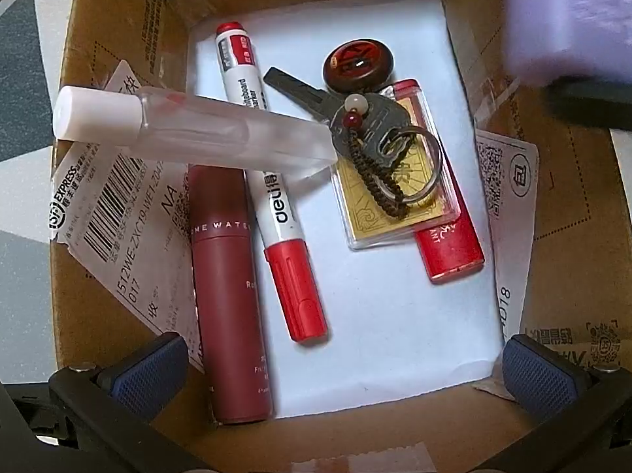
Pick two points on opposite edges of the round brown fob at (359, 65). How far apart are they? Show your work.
Physical size ≈ 3.2 cm
Edge pixels: (322, 69), (393, 63)
Apparent size = √((393 - 322)² + (69 - 63)²) = 71 px
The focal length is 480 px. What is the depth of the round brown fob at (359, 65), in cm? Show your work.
Depth = focal length × physical size / apparent size = 480 × 3.2 / 71 = 21.6 cm
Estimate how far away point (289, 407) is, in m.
0.194
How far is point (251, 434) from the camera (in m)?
0.178
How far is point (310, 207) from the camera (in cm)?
21.0
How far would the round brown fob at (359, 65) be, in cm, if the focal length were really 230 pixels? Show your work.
Depth = focal length × physical size / apparent size = 230 × 3.2 / 71 = 10.4 cm
